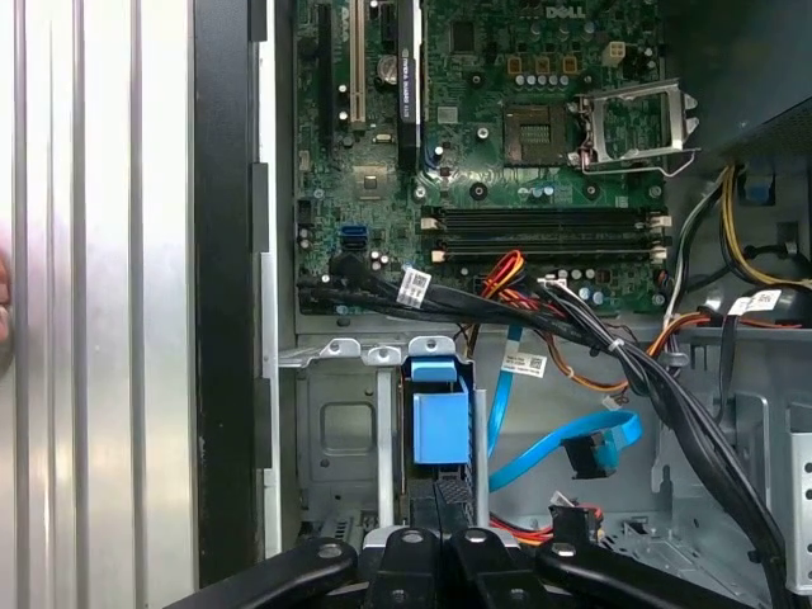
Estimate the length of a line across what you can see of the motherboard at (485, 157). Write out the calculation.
Physical size ≈ 22.5 cm
Edges: (297, 157), (648, 157)
Size in the image = 648 - 297 = 351 px
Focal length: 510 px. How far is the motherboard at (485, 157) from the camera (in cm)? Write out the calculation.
Depth = focal length * physical size / size in the image = 510 * 22.5 / 351 = 32.7 cm
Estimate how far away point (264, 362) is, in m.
0.179
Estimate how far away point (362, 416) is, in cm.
34.3
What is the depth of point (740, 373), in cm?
26.5
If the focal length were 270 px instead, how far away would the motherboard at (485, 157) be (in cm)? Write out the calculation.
Depth = focal length * physical size / size in the image = 270 * 22.5 / 351 = 17.3 cm
